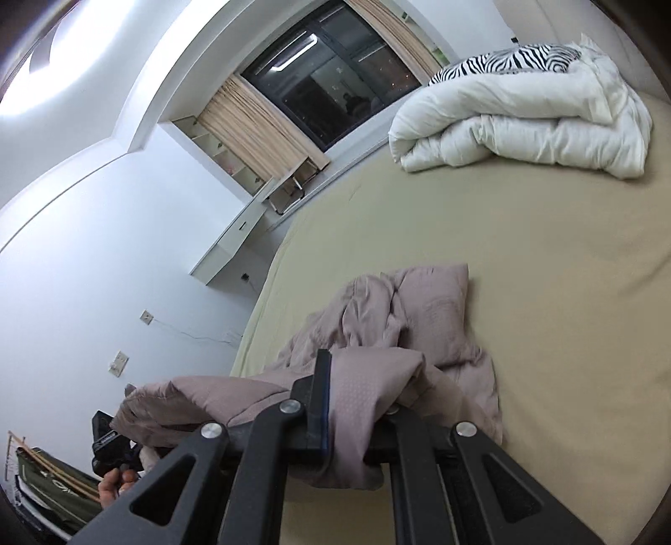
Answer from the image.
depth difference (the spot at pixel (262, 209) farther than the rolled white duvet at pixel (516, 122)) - 1.96 m
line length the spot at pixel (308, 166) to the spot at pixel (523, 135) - 2.69 m
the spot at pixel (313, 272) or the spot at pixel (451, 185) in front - the spot at pixel (451, 185)
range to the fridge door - fridge door not found
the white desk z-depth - 1.95 m
